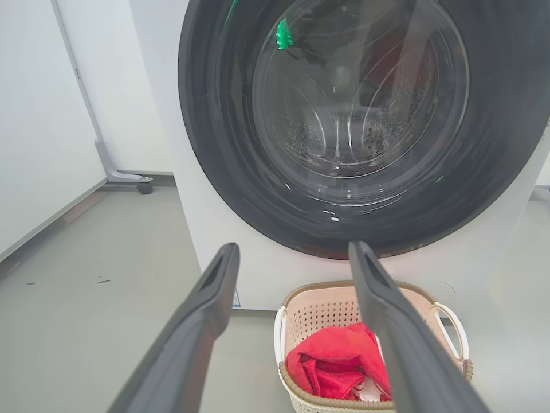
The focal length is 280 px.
Q: Is the surface at (71, 323) set back farther from the camera than the surface at (236, 22)?
A: yes
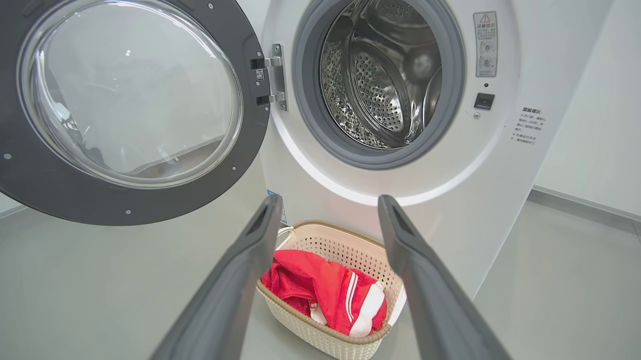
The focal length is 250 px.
Q: Is the cream basket located at (320, 242) set back farther from the camera than the washing machine located at (450, 210)?
A: yes
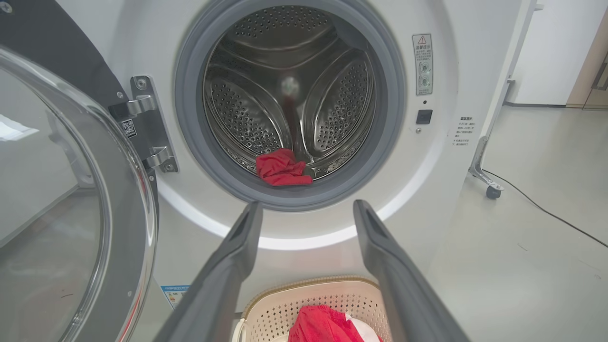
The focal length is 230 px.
Q: Is the open door located at (71, 190) set back farther from the camera than the drum located at (308, 204)?
A: no
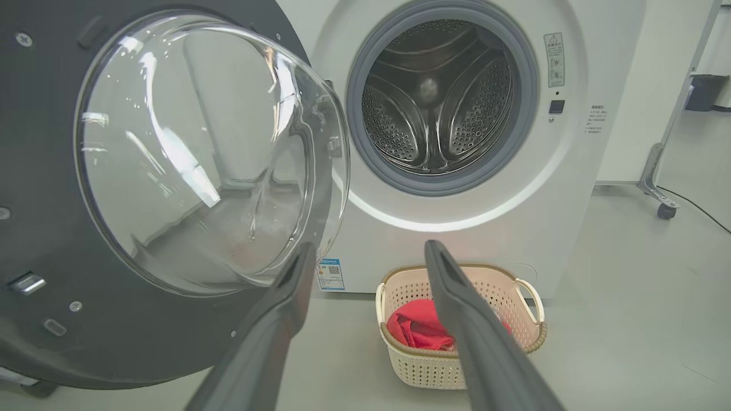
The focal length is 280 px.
Q: Is the cream basket located at (422, 367) set back farther from the camera than the surface at (83, 264)?
A: yes
